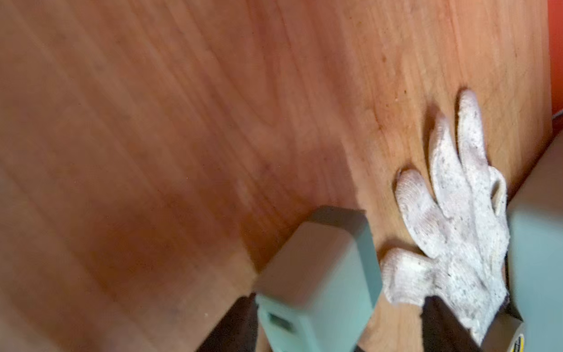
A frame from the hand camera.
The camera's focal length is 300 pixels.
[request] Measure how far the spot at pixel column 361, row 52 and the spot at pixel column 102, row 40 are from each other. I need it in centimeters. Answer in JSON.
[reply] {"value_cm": 9.8}
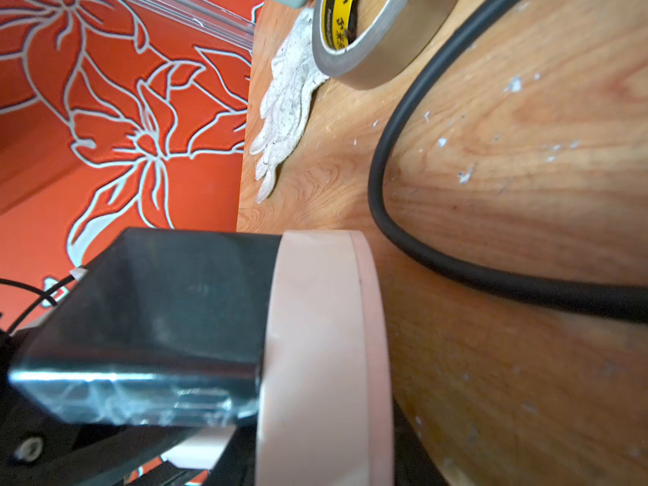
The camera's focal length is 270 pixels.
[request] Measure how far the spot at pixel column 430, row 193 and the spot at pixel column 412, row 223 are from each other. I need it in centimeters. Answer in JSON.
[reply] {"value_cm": 1.4}
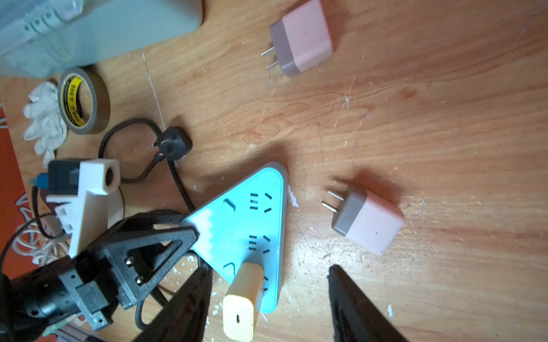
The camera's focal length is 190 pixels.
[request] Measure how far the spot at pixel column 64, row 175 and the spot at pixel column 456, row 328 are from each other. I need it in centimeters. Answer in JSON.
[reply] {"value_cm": 37.7}
